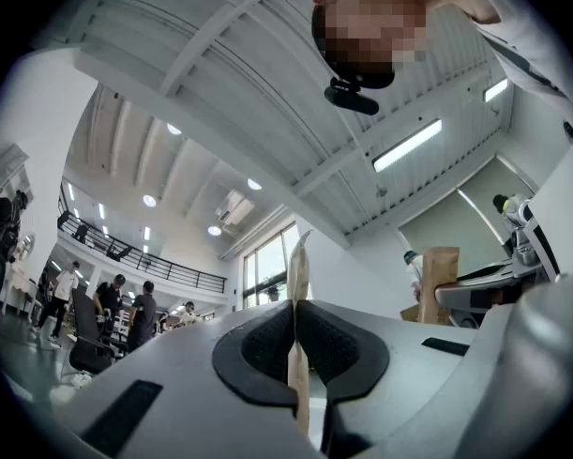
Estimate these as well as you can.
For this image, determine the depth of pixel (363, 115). Roughly 123.2 centimeters from the viewpoint.
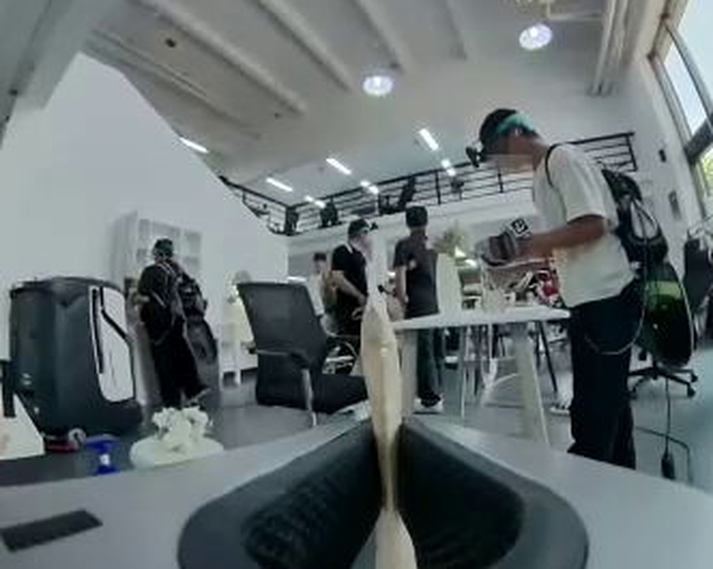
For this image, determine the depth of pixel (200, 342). Roughly 285.1 centimeters from the viewpoint.
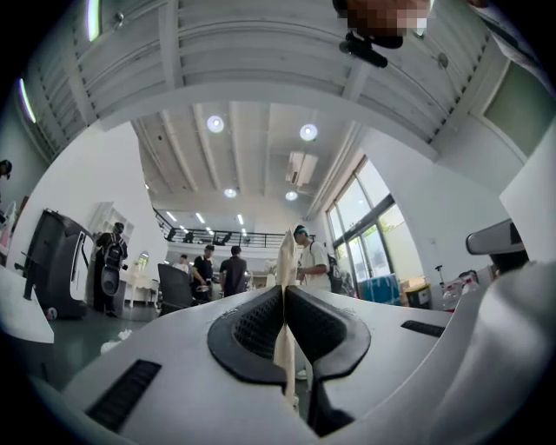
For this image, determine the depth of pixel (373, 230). Roughly 320.2 centimeters from the viewpoint.
